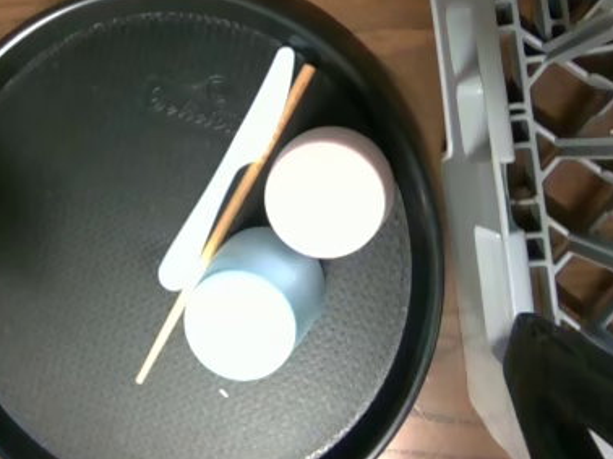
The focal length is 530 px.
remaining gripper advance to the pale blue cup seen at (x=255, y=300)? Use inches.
5.3 in
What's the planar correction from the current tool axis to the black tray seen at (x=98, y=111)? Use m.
0.099 m left, 0.044 m down
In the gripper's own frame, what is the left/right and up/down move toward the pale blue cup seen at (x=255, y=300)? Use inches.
0.3 in right, 3.7 in down
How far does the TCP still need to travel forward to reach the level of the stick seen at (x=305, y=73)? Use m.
0.250 m
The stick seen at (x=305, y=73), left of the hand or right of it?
right
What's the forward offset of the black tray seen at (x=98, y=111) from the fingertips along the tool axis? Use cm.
27.4 cm
